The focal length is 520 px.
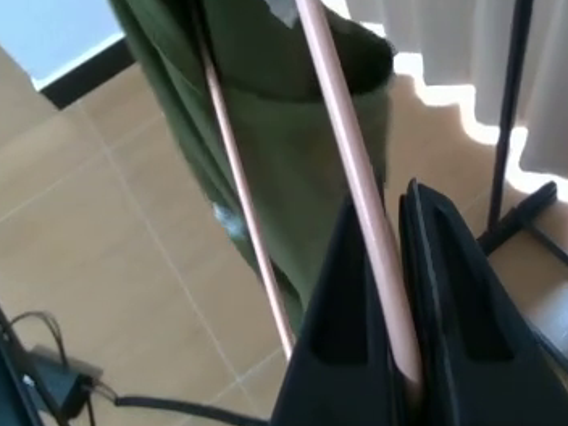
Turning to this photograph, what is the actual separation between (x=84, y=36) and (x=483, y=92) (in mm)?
1209

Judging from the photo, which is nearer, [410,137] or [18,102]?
[410,137]

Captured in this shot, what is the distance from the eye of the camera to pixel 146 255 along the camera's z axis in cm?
136.4

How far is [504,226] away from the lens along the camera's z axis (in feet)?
3.504

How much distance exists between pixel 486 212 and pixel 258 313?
0.549 metres

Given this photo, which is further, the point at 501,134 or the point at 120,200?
the point at 120,200

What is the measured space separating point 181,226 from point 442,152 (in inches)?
26.43

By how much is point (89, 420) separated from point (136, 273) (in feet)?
1.132

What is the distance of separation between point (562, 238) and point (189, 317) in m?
0.841

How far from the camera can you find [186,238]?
53.04 inches

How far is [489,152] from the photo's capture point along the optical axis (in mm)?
1138

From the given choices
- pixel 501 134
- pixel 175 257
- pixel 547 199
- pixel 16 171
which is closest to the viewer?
pixel 501 134

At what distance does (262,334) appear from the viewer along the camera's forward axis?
1.159 meters

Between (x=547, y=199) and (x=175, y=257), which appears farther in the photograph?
(x=175, y=257)

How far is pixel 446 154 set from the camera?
3.849 ft

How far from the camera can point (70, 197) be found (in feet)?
5.064

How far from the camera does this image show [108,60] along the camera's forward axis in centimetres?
170.7

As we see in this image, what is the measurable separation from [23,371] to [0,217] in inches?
51.93

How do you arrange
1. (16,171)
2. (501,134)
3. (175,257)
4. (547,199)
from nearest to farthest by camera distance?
(501,134) < (547,199) < (175,257) < (16,171)

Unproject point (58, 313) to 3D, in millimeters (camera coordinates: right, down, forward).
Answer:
(-548, 250, 1371)

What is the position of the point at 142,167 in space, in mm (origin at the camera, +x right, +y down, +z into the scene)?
(-380, -125, 1504)

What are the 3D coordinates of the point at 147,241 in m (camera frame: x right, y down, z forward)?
(-0.338, 0.073, 1.384)

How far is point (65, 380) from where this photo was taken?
3.987 ft
